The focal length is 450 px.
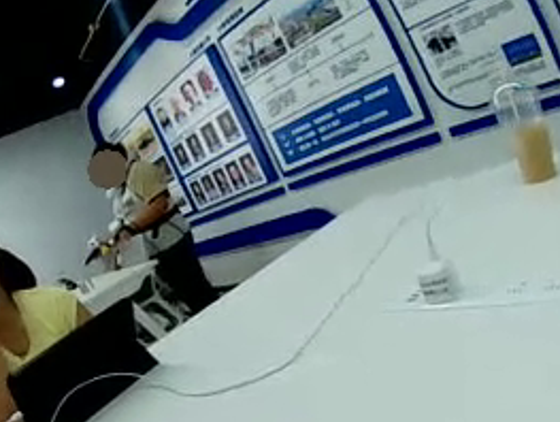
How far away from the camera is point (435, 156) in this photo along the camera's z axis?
2.29 metres

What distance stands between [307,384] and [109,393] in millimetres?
347

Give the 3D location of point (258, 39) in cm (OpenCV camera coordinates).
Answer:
(-12.6, -110.1, 272.2)

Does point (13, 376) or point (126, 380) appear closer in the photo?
point (13, 376)

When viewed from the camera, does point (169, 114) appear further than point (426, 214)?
Yes

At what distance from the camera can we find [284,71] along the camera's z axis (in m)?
2.70

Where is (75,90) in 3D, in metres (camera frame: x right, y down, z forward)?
(-2.297, -1.428, 4.622)

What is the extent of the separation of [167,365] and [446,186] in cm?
70.9

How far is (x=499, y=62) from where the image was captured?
184.3 centimetres

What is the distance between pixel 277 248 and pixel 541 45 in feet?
7.89

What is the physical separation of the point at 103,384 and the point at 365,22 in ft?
7.13

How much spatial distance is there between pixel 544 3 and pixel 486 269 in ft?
5.69

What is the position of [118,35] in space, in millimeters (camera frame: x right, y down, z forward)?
(-1437, -1635, 3680)

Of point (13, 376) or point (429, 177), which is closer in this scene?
point (13, 376)

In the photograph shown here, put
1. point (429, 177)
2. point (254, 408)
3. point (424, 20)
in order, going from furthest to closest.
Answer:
1. point (429, 177)
2. point (424, 20)
3. point (254, 408)

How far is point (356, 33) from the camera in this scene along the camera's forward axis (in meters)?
2.27

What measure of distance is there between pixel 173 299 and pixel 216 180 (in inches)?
53.67

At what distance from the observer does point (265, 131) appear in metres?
3.03

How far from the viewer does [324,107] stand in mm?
2628

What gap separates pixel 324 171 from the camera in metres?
2.84

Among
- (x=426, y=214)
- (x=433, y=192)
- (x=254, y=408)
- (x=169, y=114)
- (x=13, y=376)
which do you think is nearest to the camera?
(x=254, y=408)

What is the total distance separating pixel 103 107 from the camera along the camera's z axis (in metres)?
4.36

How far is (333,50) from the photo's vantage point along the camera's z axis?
2416mm
